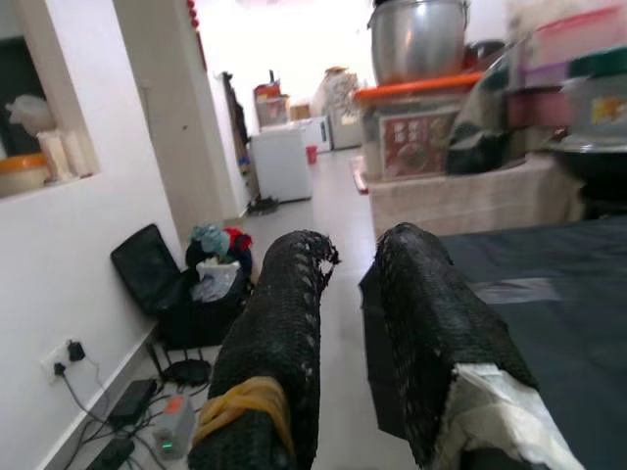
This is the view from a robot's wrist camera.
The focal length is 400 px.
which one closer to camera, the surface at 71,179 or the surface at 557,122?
surface at 557,122
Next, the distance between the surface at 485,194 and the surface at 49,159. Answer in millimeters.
1373
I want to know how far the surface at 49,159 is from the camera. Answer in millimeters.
1309
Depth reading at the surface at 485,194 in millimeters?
1089
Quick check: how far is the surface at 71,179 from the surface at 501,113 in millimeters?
1376
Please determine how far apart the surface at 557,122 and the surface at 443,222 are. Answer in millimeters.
375
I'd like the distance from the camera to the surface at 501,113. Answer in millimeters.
1082
